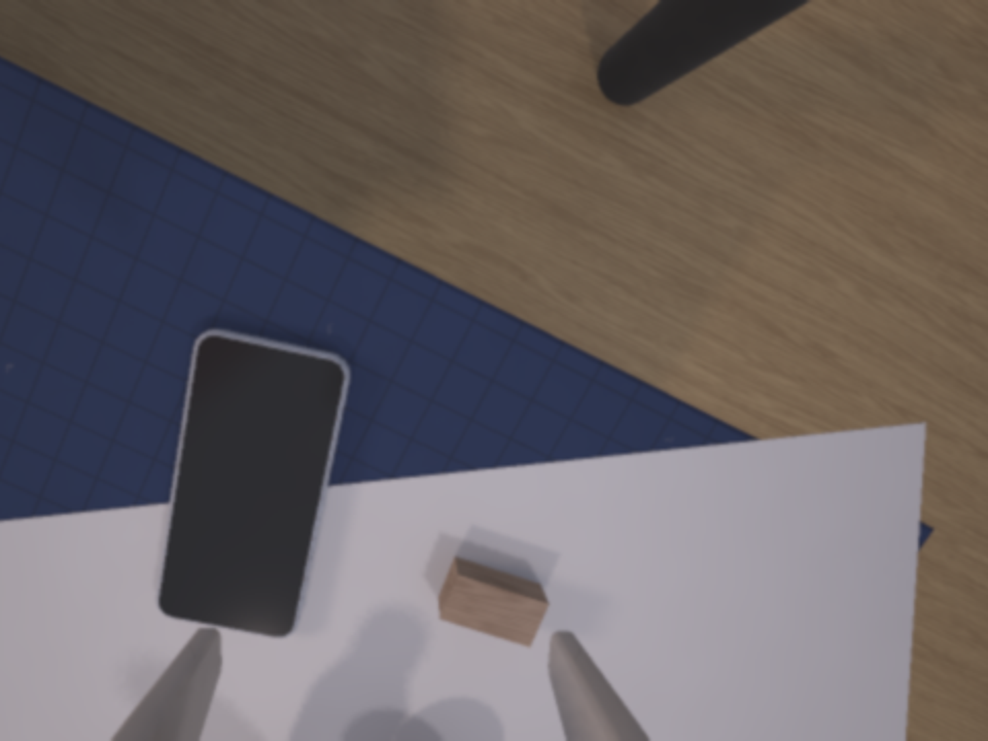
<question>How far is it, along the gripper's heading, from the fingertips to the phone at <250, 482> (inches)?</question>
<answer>5.2 in forward.</answer>
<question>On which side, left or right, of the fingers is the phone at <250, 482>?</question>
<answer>My answer: left.</answer>
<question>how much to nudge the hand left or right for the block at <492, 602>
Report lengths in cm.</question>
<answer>4.9 cm to the right.</answer>
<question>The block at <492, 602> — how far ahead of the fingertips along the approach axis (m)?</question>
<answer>About 0.119 m.</answer>
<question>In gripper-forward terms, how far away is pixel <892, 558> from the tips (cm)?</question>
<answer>That'd be 13.6 cm.</answer>
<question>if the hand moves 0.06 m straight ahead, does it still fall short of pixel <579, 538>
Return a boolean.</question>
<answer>true</answer>
